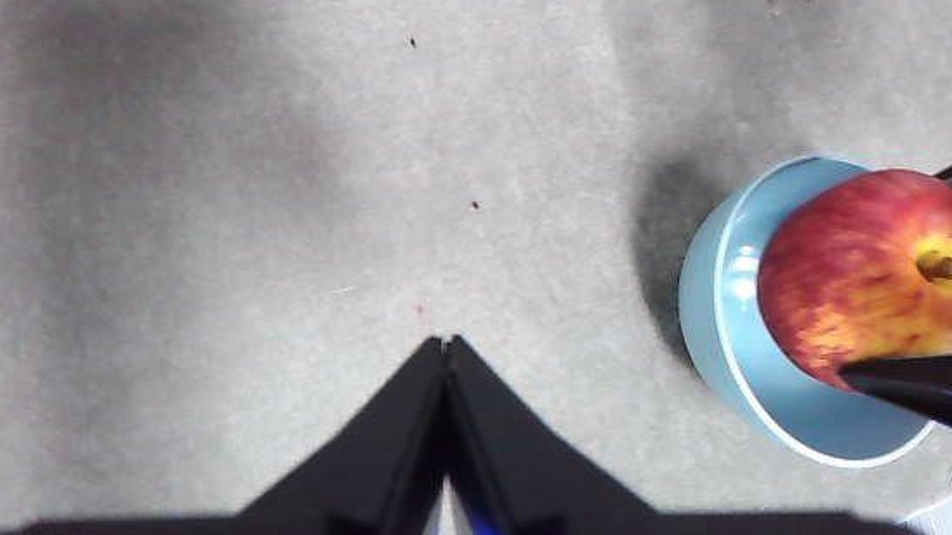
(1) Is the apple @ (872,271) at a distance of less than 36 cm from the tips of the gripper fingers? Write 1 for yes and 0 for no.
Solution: 1
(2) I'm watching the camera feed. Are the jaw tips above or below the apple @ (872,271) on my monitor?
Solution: In the picture, the jaw tips are below the apple @ (872,271).
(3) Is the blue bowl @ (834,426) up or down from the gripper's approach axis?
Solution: Go down.
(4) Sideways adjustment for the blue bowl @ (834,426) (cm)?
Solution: Best guess: 15.5 cm right.
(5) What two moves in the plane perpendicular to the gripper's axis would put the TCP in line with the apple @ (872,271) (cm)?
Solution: Move the gripper 14.3 cm right and 4.4 cm down.
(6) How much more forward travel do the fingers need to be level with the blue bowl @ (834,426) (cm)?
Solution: 16.0 cm or so.
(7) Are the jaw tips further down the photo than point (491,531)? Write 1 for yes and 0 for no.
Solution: 0.
